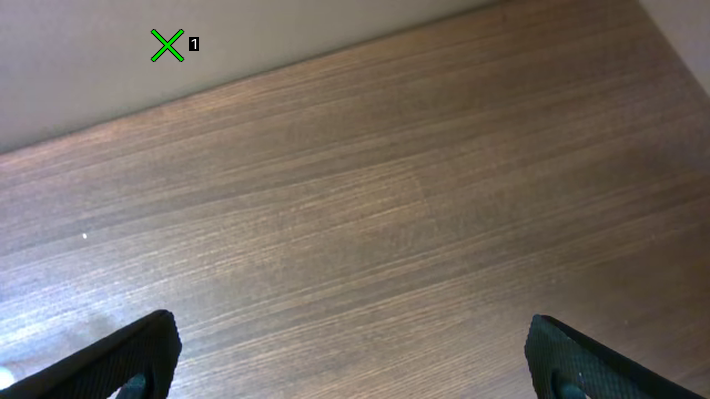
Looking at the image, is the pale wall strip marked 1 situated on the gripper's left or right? left
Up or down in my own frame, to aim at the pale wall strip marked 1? up
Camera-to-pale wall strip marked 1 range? approximately 12.0 inches
